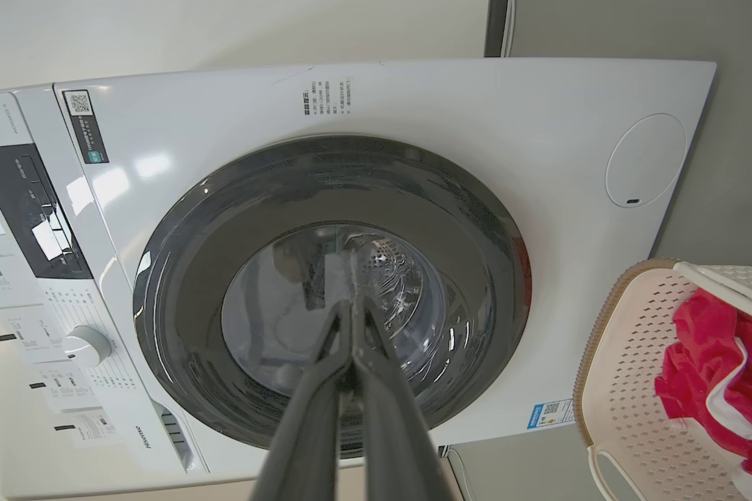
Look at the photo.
As a shutter curtain closes across the frame starting from the right, which is hidden last, the white washer at x=480, y=171 or the white control knob at x=85, y=343?
Answer:
the white control knob
Suppose the white control knob at x=85, y=343 gets carried past the white washer at x=480, y=171 to its far side. Would it go left or right across the image?
Answer:
right
